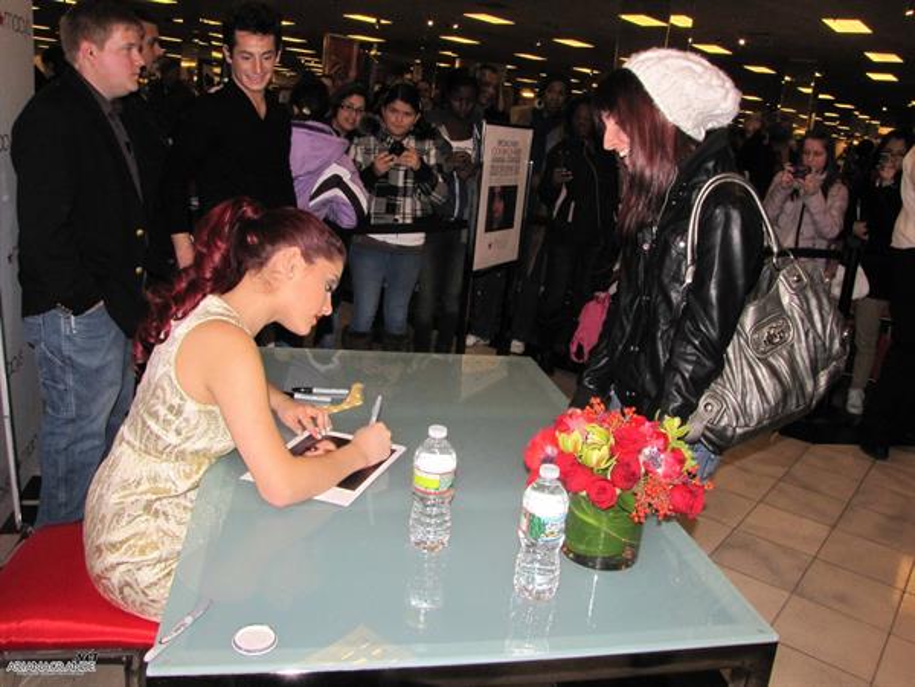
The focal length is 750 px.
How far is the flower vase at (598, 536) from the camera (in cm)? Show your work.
Endpoints: (565, 532), (642, 532)
Real span ≈ 12.7 cm
Span in pixels = 642 - 565 = 77 px
Distance from the camera = focal length × real span / span in pixels = 750 × 12.7 / 77 = 123.7 cm
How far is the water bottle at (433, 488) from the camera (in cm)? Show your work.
Endpoints: (439, 424), (426, 550)
Real span ≈ 21.7 cm
Span in pixels = √((439 - 426)² + (550 - 424)²) = 127 px
Distance from the camera = focal length × real span / span in pixels = 750 × 21.7 / 127 = 128.1 cm
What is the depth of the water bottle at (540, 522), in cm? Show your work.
Endpoints: (550, 463), (532, 599)
Real span ≈ 21.2 cm
Span in pixels = √((550 - 532)² + (599 - 463)²) = 137 px
Distance from the camera = focal length × real span / span in pixels = 750 × 21.2 / 137 = 116.1 cm
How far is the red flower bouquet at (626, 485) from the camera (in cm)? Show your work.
Endpoints: (556, 418), (633, 564)
Real span ≈ 26.3 cm
Span in pixels = √((633 - 556)² + (564 - 418)²) = 165 px
Distance from the camera = focal length × real span / span in pixels = 750 × 26.3 / 165 = 119.5 cm
